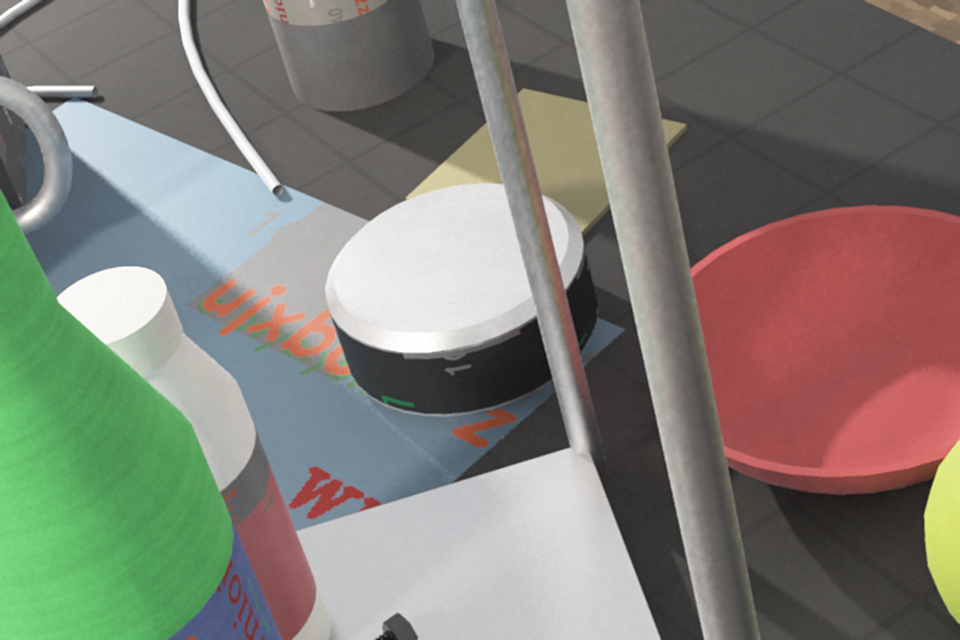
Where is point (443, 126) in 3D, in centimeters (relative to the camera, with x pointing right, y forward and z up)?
(-1.4, 74.6, 7.5)

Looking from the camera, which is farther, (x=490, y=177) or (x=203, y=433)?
(x=490, y=177)

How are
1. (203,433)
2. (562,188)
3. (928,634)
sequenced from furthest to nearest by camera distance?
(562,188) → (928,634) → (203,433)

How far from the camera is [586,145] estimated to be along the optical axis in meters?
0.711

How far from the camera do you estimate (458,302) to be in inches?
23.60

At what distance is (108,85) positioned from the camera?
0.829 m

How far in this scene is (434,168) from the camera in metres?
0.725

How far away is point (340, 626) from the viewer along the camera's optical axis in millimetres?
534

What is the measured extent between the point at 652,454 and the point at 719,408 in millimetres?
24

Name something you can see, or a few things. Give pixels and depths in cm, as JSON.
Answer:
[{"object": "bowl", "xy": [836, 347], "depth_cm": 59.3}]

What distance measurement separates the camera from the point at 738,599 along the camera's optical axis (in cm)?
31.7

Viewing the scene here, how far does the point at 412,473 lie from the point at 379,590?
0.062 metres

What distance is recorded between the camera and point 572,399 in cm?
55.3

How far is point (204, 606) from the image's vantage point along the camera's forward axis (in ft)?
1.265

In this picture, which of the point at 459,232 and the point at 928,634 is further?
the point at 459,232

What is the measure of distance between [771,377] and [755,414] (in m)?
0.017

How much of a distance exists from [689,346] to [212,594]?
5.64 inches

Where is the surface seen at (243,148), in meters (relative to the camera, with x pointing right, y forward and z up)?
(-0.093, 0.757, 0.067)
